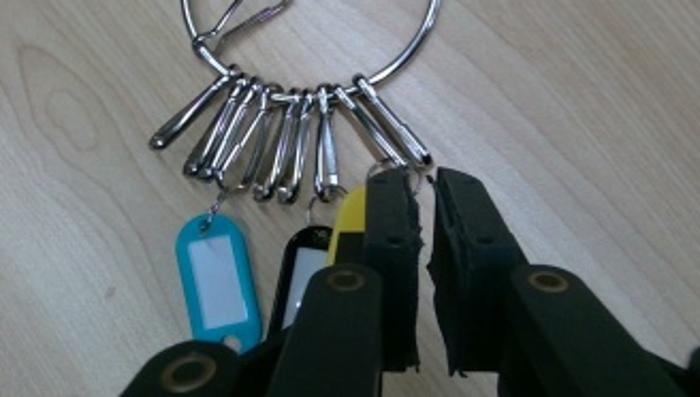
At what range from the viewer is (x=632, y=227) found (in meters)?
0.15

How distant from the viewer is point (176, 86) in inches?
6.19

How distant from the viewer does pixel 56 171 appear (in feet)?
0.52

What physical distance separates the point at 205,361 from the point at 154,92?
0.12 meters

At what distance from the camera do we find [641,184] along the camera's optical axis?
0.481ft

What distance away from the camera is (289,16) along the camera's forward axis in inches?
6.17

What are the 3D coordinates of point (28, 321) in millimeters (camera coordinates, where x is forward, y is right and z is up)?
(156, -102, -39)

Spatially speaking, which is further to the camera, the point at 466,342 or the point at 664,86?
the point at 664,86

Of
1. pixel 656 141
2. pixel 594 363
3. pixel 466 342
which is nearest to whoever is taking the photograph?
pixel 594 363

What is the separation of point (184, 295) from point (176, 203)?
3.0 centimetres

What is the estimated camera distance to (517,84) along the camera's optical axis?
0.494ft

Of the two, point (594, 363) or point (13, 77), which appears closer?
point (594, 363)

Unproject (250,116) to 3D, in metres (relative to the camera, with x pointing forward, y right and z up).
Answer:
(0.155, -0.032, 0.027)

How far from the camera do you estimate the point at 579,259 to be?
147 mm

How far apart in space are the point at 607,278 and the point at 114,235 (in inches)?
6.33

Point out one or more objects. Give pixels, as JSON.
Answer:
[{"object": "yellow tag", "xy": [351, 218]}, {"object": "ring", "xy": [308, 3]}]

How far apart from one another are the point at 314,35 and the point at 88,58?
3.01 inches

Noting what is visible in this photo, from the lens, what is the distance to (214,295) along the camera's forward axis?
0.15m
